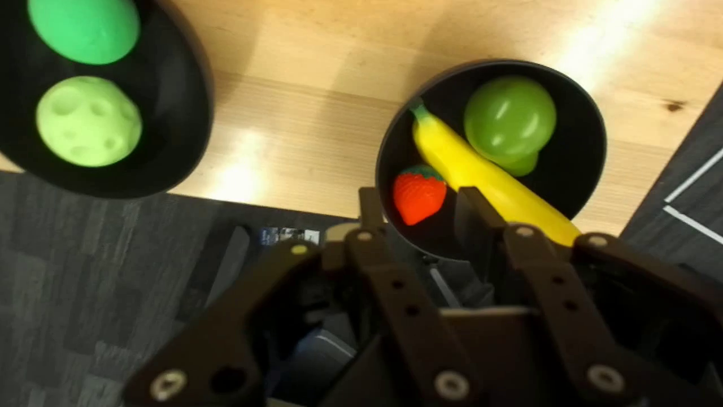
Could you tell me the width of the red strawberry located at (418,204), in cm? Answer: 4.5cm
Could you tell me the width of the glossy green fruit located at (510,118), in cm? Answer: 6.8cm
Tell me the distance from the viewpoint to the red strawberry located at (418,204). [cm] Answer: 33.8cm
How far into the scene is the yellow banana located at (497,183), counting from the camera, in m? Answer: 0.316m
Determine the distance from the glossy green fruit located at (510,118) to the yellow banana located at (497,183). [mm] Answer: 49mm
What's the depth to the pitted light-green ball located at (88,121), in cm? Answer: 29.4cm
